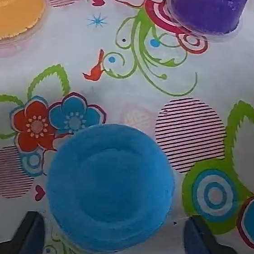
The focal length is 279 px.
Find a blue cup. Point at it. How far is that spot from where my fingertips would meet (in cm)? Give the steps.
Where the fingertips would meet: at (110, 217), depth: about 13.1 cm
Blue cup: at (111, 186), depth: about 11.1 cm
Ahead = object depth - fingertip depth = 11.1 - 13.1 = -2.0 cm
Right of the fingertips: about 0.0 cm
Down from the fingertips: about -1.8 cm
Total distance = sqrt(ahead^2 + right^2 + down^2) = sqrt((-2.0)^2 + 0.0^2 + (-1.8)^2) = 2.7 cm
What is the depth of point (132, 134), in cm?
11.7
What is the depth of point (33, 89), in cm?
21.1
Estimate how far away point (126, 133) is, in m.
0.117
